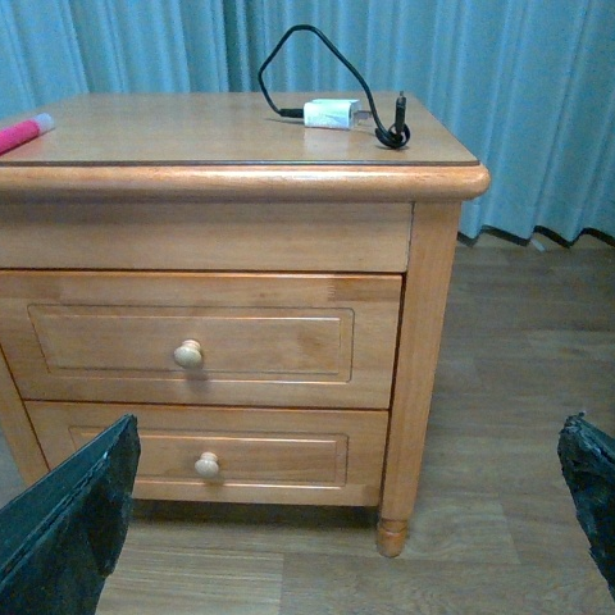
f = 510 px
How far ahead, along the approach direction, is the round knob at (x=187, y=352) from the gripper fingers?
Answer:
Around 0.296 m
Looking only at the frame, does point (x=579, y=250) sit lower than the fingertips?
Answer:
No
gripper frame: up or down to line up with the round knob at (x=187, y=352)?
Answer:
Down
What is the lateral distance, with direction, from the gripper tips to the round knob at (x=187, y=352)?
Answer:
Left: 0.106 m
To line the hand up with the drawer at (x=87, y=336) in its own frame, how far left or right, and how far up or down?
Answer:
Left: 0.203 m; down: 0.183 m
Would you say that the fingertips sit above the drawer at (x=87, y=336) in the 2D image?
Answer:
No
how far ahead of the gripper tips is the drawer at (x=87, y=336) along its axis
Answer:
Around 0.319 m
